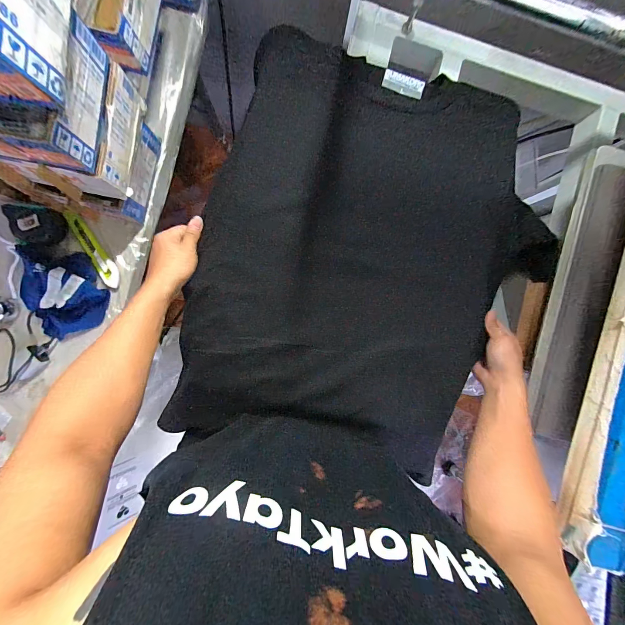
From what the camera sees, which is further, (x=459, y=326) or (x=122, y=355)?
(x=459, y=326)

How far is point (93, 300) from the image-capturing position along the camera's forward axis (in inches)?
20.87

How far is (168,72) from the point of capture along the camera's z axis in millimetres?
529

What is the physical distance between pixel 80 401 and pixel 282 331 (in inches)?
10.21

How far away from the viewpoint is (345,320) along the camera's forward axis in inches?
19.00

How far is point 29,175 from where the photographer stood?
16.78 inches

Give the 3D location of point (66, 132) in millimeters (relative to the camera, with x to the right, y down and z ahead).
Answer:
(-273, -199, 323)

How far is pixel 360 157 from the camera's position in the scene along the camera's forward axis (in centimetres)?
45.5

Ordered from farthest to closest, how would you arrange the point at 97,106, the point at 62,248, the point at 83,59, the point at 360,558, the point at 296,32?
1. the point at 62,248
2. the point at 296,32
3. the point at 97,106
4. the point at 83,59
5. the point at 360,558

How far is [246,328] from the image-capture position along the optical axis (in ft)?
1.502

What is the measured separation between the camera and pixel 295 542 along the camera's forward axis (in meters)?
0.183

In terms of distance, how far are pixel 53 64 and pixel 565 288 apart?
28.69 inches

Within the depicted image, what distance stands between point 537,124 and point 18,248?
1.264m

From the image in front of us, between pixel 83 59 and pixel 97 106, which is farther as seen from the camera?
pixel 97 106

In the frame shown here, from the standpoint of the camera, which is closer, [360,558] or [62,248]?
[360,558]

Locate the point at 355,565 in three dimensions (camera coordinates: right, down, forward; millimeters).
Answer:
(27, 159, 183)

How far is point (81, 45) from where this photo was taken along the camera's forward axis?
0.326 meters

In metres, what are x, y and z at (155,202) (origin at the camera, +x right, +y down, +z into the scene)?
(-0.299, -0.210, 0.556)

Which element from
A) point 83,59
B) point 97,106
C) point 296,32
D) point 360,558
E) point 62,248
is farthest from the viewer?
point 62,248

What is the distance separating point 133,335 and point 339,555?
322mm

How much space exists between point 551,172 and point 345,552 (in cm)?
112.8

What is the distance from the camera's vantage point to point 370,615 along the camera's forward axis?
157 millimetres

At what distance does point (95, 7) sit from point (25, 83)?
321mm
